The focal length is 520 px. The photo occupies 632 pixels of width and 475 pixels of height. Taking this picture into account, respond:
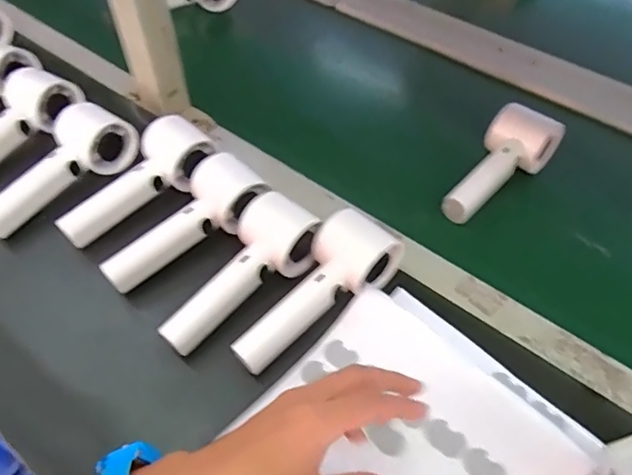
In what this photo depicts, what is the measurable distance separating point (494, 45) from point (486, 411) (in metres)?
0.514

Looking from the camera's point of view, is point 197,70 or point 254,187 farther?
point 197,70

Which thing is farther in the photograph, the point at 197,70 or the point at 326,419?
the point at 197,70

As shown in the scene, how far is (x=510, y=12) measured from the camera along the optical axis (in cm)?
115.7

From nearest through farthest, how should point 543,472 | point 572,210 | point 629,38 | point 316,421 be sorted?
point 316,421
point 543,472
point 572,210
point 629,38

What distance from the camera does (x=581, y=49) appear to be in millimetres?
1175

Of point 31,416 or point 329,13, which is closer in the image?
point 31,416

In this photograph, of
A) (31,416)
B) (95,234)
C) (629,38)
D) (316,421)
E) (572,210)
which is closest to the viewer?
(316,421)

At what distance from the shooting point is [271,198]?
1.454 ft

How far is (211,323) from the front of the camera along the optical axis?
0.415 m

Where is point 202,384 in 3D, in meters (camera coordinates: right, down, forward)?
(-0.091, 0.119, 0.419)

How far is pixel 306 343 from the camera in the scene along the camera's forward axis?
0.420 metres

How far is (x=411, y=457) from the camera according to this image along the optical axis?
0.365 m

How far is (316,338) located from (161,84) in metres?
0.326

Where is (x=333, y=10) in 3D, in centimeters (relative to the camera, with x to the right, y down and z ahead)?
(2.6, -34.2, 78.3)

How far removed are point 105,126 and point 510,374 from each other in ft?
1.408

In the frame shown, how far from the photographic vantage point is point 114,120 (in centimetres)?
52.0

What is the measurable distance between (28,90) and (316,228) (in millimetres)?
365

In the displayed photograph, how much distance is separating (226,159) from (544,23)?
0.998 m

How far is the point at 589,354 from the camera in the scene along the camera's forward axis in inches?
16.50

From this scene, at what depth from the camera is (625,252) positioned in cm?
53.9

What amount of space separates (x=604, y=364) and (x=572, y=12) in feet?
3.192

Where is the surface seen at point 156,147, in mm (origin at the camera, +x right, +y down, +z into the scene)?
(-157, -89, 513)
